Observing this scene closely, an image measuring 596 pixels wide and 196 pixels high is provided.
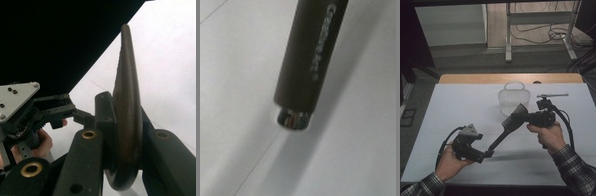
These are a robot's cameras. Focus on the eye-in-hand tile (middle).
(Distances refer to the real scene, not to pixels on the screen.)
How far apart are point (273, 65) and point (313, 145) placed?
6.3cm

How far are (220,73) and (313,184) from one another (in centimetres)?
9.4

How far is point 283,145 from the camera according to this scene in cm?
18.1

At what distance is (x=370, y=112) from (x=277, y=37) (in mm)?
87

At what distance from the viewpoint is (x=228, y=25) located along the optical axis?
0.688 ft

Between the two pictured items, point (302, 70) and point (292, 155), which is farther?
point (292, 155)

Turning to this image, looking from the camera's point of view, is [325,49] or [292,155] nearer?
[325,49]

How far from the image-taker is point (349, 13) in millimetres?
246

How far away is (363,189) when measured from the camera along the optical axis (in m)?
0.181

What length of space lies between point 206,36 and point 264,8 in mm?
53

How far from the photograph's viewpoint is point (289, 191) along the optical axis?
6.66 inches

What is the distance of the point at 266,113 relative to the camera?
0.187 m

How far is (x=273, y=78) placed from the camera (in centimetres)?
20.0

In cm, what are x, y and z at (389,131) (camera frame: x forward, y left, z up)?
(20.5, -6.3, -2.4)

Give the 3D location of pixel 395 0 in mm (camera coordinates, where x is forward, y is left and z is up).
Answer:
(268, -87, 88)

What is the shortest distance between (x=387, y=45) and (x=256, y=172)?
0.489 feet

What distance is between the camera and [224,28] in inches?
8.19

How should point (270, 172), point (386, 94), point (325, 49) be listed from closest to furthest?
1. point (325, 49)
2. point (270, 172)
3. point (386, 94)

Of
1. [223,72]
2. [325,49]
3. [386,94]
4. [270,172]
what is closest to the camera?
[325,49]

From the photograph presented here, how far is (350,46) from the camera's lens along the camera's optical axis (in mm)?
230

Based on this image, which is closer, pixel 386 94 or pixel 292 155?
pixel 292 155

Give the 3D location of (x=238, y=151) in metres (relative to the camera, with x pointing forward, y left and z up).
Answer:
(0.172, 0.036, -0.033)

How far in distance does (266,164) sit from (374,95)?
0.095 m
